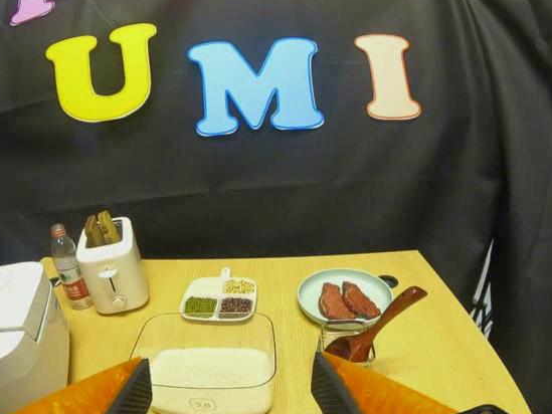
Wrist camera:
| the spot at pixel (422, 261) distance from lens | 31.3 in |
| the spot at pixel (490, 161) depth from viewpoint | 32.5 in |
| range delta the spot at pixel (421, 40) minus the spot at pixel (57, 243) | 9.5 in |
